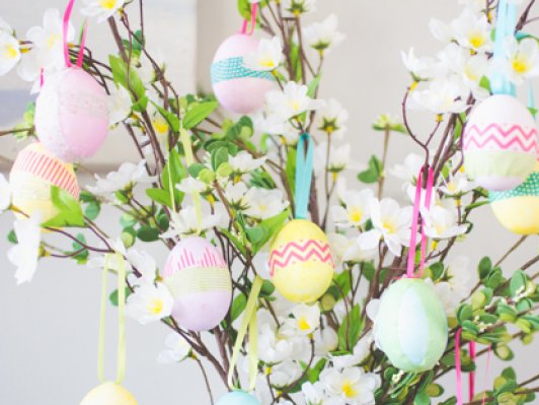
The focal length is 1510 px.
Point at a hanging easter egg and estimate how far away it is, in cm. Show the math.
Position in the image: (499, 143)
Edges: (494, 191), (504, 94)
Apparent size = √((504 - 494)² + (191 - 94)²) = 98 px
Physical size ≈ 5.5 cm
Depth = focal length · physical size / apparent size = 1510 · 5.5 / 98 = 84.7 cm
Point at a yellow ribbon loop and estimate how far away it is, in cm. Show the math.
Position in the image: (121, 318)
Edges: (114, 253), (114, 382)
Apparent size = 382 - 253 = 129 px
Physical size ≈ 7.8 cm
Depth = focal length · physical size / apparent size = 1510 · 7.8 / 129 = 91.3 cm
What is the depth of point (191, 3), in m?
1.17
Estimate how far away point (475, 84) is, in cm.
89.0
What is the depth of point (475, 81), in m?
0.89
